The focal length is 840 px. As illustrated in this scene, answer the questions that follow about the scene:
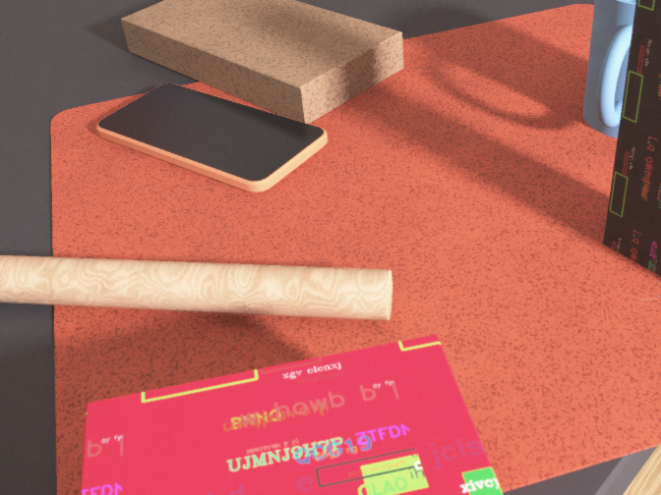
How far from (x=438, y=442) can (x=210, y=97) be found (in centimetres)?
38.5

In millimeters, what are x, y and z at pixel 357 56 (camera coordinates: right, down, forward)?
(19, -132, 578)

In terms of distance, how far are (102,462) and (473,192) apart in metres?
0.283

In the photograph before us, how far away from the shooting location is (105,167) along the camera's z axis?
0.549 meters

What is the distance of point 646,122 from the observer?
382mm

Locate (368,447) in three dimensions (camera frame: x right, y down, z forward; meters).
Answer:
(0.012, 0.065, 0.272)

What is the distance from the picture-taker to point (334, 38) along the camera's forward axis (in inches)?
23.76

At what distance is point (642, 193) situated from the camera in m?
0.402

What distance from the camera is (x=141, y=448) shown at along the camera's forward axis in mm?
281

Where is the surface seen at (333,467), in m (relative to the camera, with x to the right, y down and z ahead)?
(0.001, 0.070, 0.268)

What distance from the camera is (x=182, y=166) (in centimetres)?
53.7

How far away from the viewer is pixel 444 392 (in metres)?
0.288

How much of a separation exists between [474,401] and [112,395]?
16.5 cm

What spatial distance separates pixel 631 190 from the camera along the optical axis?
0.407 m

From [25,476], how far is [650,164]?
1.026 ft

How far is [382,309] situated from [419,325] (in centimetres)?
2.3

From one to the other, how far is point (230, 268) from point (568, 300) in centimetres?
16.6

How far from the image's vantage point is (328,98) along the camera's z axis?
22.54 inches
